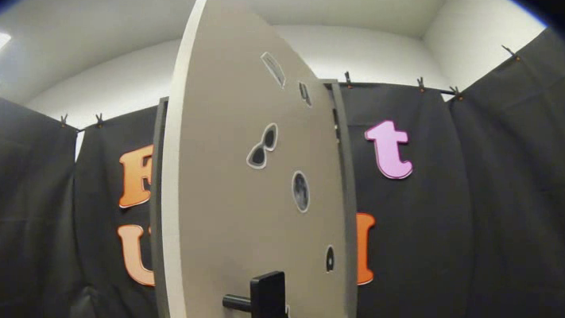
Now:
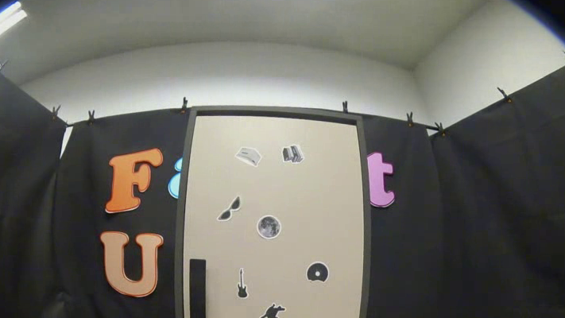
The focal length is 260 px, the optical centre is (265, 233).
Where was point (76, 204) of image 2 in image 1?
[93, 203]
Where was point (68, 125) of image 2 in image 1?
[79, 130]
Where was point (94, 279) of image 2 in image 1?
[116, 271]
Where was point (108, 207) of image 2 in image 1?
[122, 203]
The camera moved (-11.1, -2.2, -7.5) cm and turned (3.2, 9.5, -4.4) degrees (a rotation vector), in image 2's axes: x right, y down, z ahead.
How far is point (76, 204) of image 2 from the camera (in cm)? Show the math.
Same point in image 1: (93, 203)
Lens distortion: too large to triangulate
Depth by eye ≈ 99.1 cm
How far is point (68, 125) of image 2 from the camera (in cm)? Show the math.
Same point in image 1: (79, 130)
Lens distortion: too large to triangulate
Depth by eye ≈ 105.8 cm
